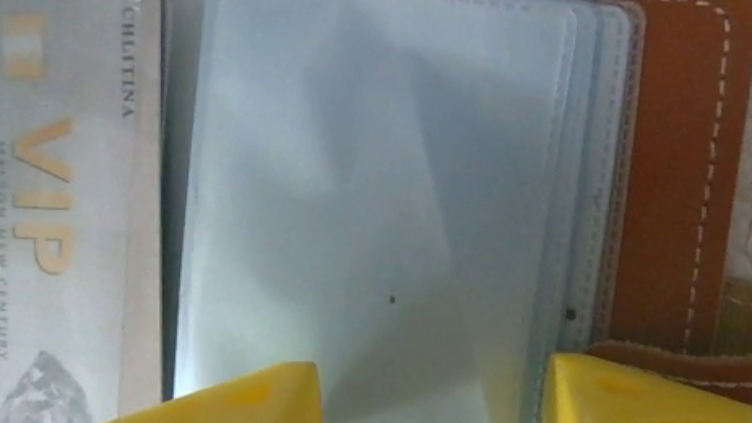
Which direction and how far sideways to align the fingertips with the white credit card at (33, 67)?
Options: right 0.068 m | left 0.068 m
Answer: left 0.068 m
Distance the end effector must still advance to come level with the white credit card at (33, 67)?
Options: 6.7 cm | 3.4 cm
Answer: 3.4 cm
